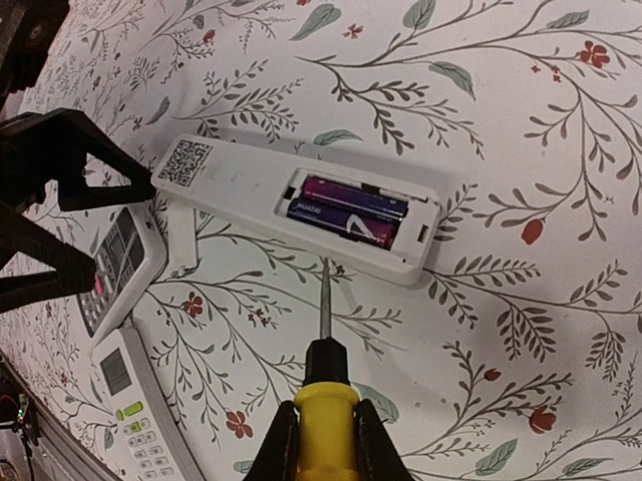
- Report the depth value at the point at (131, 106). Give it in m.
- 0.240 m
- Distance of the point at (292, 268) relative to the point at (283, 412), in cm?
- 8.8 cm
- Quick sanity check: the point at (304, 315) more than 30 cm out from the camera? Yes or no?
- No
